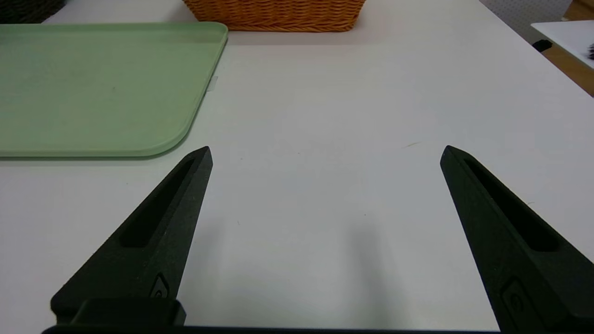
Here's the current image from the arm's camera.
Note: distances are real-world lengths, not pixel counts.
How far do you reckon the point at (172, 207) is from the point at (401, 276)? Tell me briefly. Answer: roughly 5.5in
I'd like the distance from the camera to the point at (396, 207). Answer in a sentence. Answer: The camera is 8.4in from the point at (396, 207).
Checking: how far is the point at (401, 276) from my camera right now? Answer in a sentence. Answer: It's roughly 7.0in from the lens.
